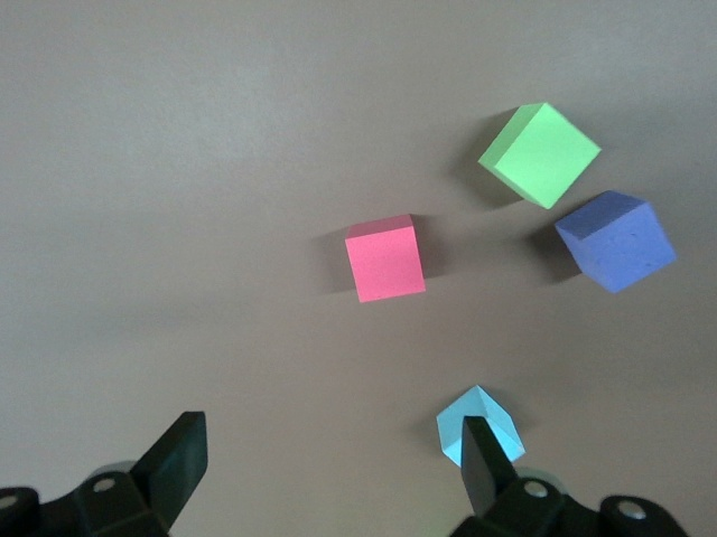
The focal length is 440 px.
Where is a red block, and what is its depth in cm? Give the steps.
Pixel: (384, 258)
Edges: (351, 265), (419, 252)
Size in pixels = sqrt((419 - 351)**2 + (265 - 252)**2) = 69 px
Real size ~ 6.0 cm
Depth = focal length * real size / size in pixels = 440 * 6.0 / 69 = 38.3 cm
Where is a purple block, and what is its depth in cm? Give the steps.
Pixel: (617, 241)
Edges: (593, 199), (640, 279)
Size in pixels = sqrt((640 - 593)**2 + (279 - 199)**2) = 93 px
Real size ~ 8.4 cm
Depth = focal length * real size / size in pixels = 440 * 8.4 / 93 = 39.7 cm
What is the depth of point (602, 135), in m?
0.395
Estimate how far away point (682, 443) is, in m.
0.497
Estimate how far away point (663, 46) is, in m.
0.371
